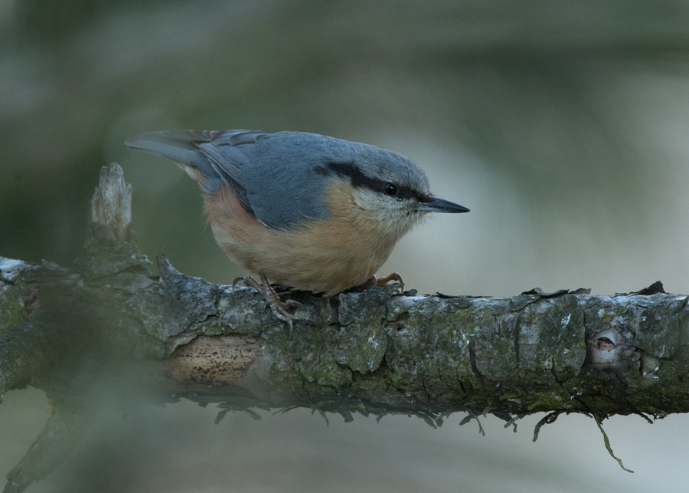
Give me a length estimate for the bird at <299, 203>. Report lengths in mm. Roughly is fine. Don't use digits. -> One hundred twenty-eight millimetres.
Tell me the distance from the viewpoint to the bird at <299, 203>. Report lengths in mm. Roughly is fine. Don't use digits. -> Two hundred eighty-six millimetres.
